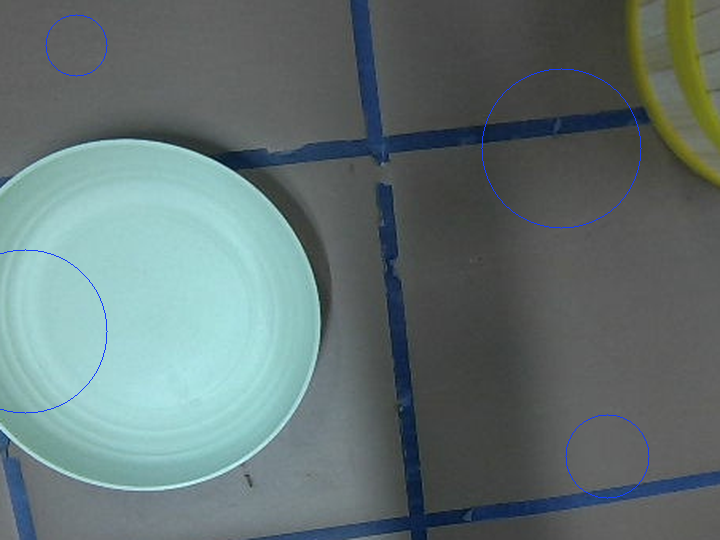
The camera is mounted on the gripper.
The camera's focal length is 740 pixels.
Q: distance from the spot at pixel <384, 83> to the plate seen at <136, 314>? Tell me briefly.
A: About 199 mm apart.
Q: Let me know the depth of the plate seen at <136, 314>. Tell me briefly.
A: Maybe 444 mm.
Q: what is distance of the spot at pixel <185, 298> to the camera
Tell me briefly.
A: Roughly 443 mm.
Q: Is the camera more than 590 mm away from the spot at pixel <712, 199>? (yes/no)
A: No.
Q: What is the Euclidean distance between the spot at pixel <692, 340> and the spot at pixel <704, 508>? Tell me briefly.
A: Just about 121 mm.
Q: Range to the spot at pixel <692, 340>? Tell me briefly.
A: 462 mm or so.
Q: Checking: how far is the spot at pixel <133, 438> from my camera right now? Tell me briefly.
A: It's roughly 452 mm from the lens.
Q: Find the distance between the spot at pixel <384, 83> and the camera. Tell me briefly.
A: I'd say 431 mm.
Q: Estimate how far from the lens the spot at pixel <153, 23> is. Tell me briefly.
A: Roughly 422 mm from the viewpoint.
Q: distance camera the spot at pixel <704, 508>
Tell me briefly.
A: 482 mm.
